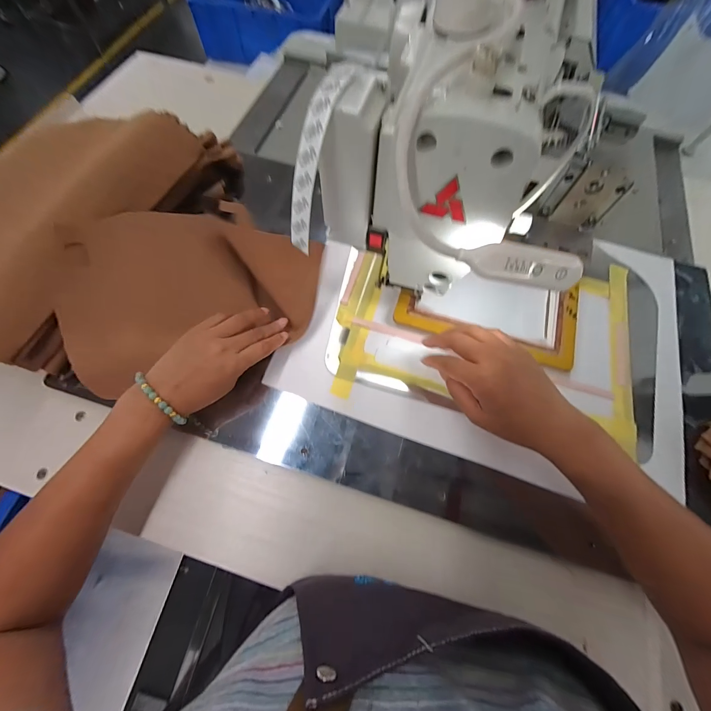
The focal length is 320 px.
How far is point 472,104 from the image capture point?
19.5 centimetres

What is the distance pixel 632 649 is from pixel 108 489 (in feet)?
1.74

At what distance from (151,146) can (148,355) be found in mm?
285

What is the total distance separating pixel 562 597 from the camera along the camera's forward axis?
0.32 metres

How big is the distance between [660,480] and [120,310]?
0.66 m

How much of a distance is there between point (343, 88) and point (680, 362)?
511 millimetres

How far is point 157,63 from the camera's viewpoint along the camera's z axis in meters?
0.66

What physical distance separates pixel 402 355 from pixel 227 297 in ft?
0.78

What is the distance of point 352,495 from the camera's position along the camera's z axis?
348 millimetres

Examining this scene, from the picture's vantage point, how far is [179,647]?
51.5 centimetres

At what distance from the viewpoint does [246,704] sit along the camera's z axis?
6.96 inches

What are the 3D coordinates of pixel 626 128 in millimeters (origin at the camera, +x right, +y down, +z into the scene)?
(452, -379, 526)

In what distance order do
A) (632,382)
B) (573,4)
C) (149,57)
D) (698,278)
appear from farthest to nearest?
1. (149,57)
2. (573,4)
3. (698,278)
4. (632,382)

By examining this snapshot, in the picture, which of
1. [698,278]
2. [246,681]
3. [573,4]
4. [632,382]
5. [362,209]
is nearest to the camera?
[246,681]

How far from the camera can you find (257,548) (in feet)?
1.09

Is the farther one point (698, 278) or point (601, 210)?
point (698, 278)

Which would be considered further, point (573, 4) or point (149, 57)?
point (149, 57)

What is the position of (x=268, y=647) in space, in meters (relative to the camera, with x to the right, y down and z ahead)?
(-0.059, 0.196, 0.211)

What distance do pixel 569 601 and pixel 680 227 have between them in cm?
60.7

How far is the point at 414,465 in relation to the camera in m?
0.36

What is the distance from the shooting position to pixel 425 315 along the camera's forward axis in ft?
1.34

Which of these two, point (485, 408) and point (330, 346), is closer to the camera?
point (485, 408)

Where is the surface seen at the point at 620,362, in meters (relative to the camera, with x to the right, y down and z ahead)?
(0.346, 0.009, 0.412)
